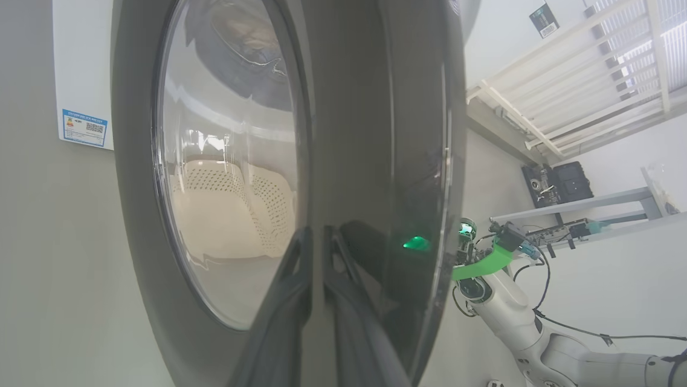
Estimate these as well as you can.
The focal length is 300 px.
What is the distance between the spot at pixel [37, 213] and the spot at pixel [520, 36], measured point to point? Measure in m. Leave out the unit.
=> 0.881
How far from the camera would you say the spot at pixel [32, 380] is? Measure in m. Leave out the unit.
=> 0.408
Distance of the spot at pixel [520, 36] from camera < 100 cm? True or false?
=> True
